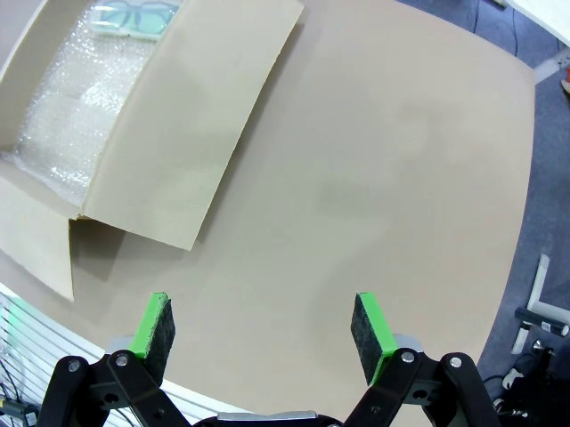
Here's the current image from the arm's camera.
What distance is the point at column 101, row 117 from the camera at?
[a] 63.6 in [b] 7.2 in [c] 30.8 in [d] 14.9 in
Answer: [d] 14.9 in
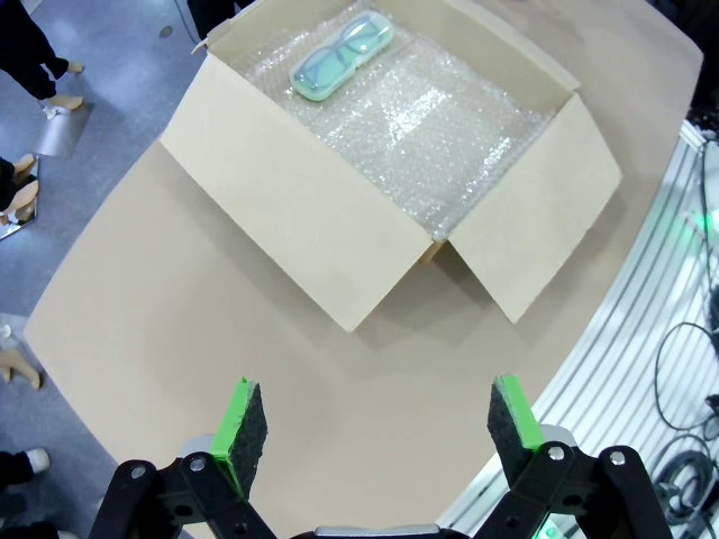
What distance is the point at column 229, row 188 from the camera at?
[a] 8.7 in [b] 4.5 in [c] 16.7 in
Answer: [c] 16.7 in
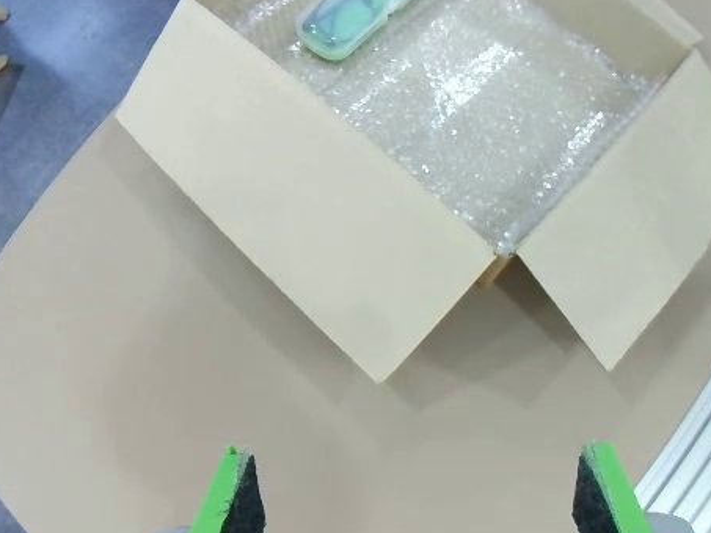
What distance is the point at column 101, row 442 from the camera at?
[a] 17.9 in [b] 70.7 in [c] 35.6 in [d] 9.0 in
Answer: [a] 17.9 in
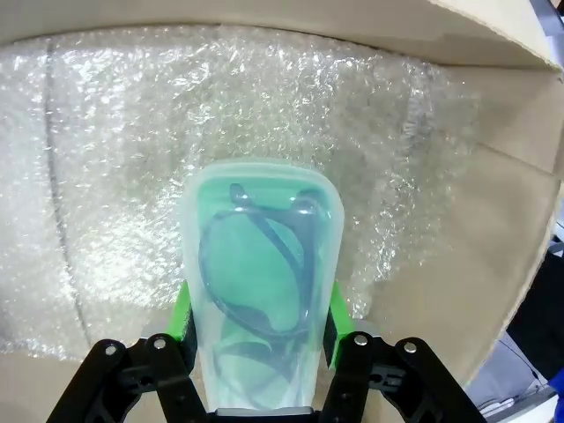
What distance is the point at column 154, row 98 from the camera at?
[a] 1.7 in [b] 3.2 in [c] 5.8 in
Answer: [c] 5.8 in
